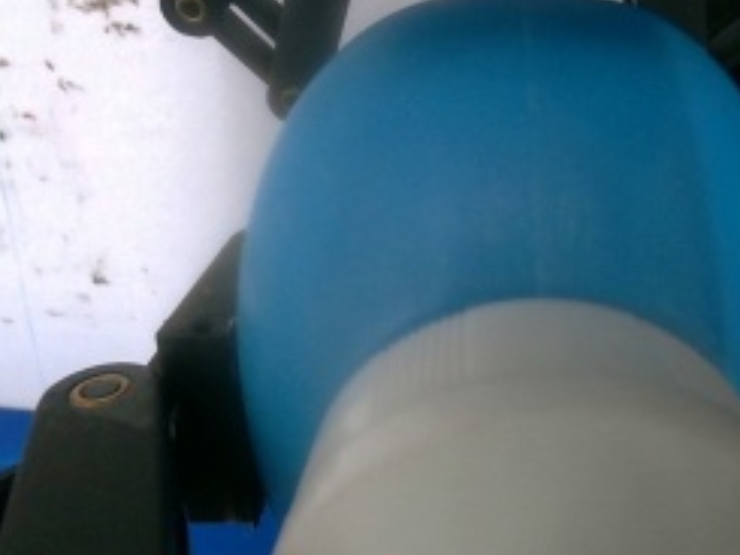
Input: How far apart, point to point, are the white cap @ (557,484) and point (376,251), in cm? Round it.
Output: Looks like 4 centimeters.
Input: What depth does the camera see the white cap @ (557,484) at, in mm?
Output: The white cap @ (557,484) sits about 52 millimeters away.
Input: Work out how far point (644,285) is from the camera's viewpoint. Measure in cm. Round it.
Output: Estimated at 7 centimeters.
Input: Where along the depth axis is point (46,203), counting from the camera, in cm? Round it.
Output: Roughly 31 centimeters from the viewpoint.
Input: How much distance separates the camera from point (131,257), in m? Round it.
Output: About 0.31 meters from the camera.
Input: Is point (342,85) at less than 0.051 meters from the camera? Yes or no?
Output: No
